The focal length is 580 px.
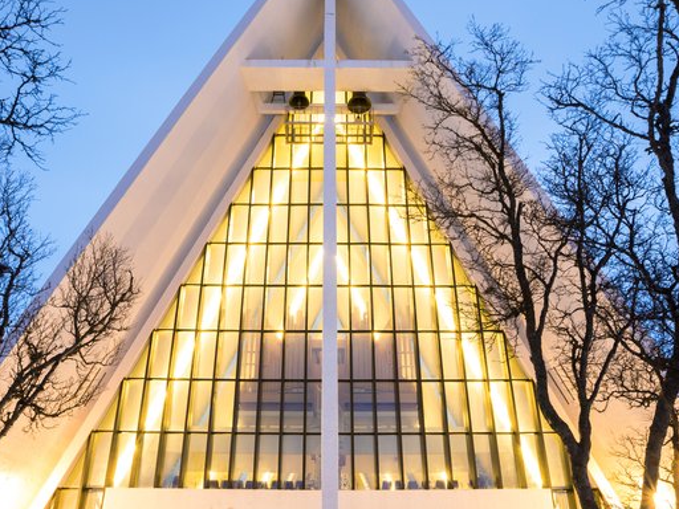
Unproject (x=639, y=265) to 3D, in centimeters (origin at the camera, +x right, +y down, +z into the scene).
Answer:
(331, 12, 642)

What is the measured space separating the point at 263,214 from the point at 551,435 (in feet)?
46.2

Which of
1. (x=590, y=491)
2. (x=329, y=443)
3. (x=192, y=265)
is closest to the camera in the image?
(x=590, y=491)

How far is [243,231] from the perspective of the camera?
80.0 feet

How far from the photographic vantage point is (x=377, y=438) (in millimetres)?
19660

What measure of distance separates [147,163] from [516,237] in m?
12.4

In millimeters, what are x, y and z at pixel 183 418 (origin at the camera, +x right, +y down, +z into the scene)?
(-5412, 5656, 19866)

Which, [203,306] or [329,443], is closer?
[329,443]

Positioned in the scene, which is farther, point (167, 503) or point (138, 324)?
point (138, 324)

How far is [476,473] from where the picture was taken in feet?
62.2

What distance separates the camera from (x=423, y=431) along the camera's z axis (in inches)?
778

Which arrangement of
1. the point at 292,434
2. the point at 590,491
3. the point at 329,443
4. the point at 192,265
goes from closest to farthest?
the point at 590,491 < the point at 329,443 < the point at 292,434 < the point at 192,265

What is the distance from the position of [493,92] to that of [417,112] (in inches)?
606

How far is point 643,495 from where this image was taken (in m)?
5.85

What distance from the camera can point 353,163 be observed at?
86.4 ft

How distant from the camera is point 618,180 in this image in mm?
7088

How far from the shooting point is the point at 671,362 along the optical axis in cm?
588

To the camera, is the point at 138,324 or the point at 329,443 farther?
the point at 138,324

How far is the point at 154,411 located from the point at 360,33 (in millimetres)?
17488

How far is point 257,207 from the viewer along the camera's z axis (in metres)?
25.0

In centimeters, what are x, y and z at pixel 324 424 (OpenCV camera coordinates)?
(-43, 464, 1570)

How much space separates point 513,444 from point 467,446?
156 centimetres

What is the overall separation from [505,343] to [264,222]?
10.9 m
